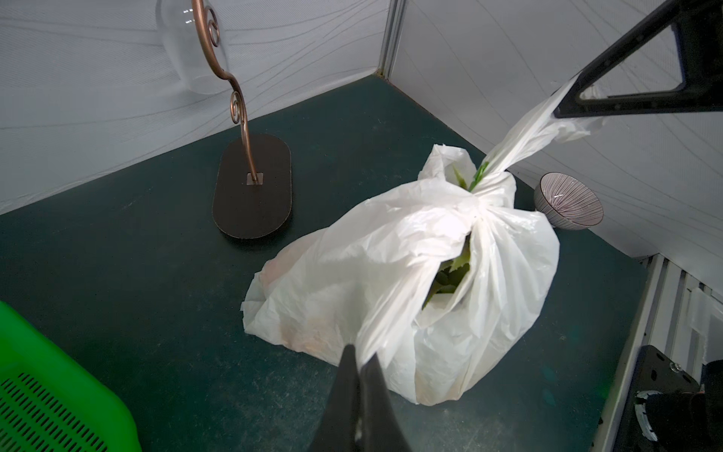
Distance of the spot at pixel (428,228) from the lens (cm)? ~11.5 centimeters
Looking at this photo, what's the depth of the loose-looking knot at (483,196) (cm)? ~12.9 centimeters
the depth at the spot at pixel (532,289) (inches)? ~5.2 inches
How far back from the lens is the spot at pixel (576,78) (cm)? ~16.7 centimeters
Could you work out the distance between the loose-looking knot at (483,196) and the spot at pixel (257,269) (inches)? ~12.8 inches
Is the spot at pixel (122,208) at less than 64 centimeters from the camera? yes
